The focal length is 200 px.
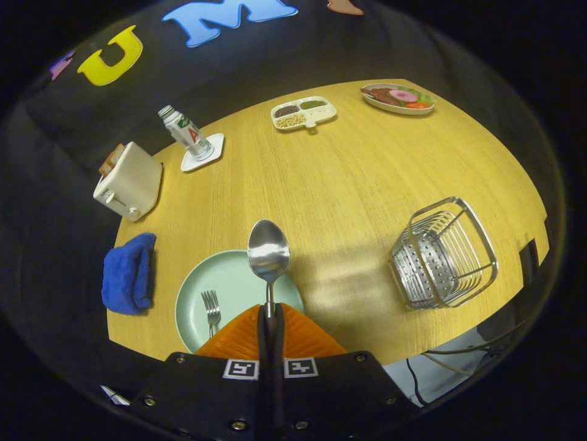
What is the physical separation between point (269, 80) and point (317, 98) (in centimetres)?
18.7

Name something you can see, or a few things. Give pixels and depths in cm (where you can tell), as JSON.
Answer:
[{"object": "steel spoon", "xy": [268, 252], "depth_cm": 14.9}, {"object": "pale green plate", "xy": [224, 275], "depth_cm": 26.9}, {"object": "white toaster", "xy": [129, 181], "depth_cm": 34.8}, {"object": "divided snack tray", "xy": [302, 113], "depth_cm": 45.3}, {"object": "fork", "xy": [211, 309], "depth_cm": 24.4}, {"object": "wire cutlery holder", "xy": [441, 260]}]

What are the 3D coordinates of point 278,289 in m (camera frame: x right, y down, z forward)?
(-0.017, 0.098, 0.236)

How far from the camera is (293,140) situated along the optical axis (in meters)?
0.419

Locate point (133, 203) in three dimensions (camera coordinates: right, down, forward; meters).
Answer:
(-0.389, -0.055, 0.377)

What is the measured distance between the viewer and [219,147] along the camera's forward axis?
0.479m

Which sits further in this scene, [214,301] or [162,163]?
[162,163]

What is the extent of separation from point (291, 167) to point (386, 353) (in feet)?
1.218

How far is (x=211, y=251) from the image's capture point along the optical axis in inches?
12.33

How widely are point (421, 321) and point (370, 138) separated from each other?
375mm

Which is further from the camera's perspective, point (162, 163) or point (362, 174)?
point (162, 163)

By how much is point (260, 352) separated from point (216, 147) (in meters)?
0.551

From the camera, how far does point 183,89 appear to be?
452 millimetres

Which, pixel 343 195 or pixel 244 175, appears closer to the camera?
pixel 343 195

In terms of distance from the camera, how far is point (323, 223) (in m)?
0.284

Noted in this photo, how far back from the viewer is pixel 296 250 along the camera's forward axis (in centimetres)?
27.2

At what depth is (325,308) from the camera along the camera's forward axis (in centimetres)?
21.6

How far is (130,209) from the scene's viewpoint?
379 mm
